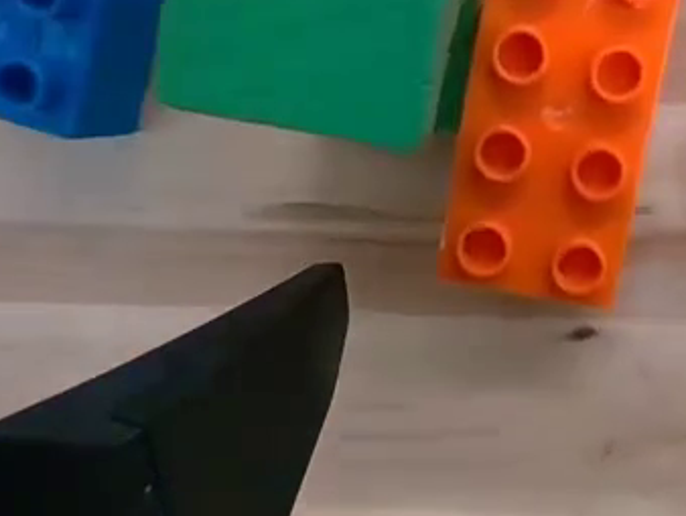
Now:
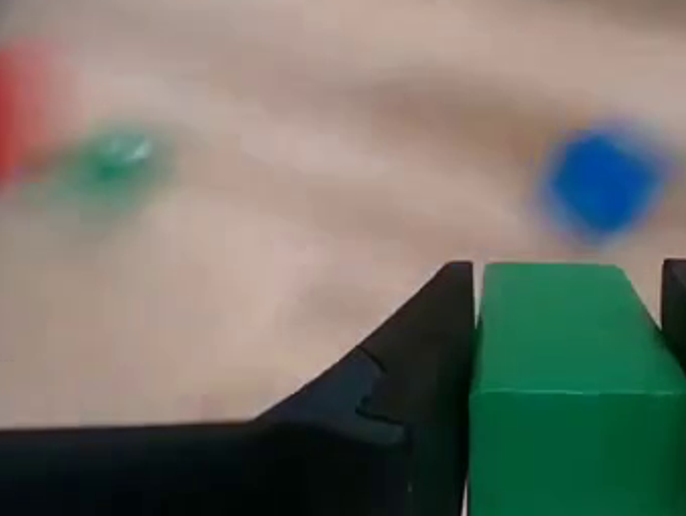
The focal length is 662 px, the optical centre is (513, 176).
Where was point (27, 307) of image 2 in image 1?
out of view
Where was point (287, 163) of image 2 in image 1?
out of view
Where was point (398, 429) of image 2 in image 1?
on the gripper
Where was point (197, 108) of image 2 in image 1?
out of view
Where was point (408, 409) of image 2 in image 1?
on the gripper
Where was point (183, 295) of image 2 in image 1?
out of view
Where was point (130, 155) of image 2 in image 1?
out of view
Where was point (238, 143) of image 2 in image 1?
out of view
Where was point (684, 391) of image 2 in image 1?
on the gripper
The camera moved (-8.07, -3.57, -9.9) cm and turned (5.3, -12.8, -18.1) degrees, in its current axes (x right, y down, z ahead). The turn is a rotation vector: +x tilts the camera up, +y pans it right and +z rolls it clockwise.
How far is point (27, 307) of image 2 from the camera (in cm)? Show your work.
Match in image 1: out of view, so can't triangulate
Depth ~ 31.4 cm
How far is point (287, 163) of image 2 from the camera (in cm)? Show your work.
Match in image 1: out of view, so can't triangulate
Depth ~ 28.1 cm
